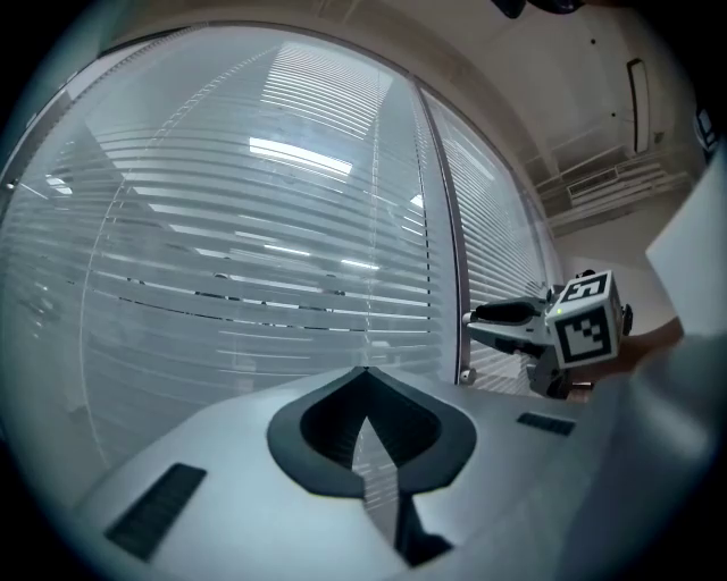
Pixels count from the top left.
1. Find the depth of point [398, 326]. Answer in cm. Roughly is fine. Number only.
22
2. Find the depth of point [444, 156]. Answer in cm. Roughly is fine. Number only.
36
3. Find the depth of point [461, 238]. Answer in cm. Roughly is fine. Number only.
31
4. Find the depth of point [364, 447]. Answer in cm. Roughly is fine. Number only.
17
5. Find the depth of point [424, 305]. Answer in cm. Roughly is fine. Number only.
25
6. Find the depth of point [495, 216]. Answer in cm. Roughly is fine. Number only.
45
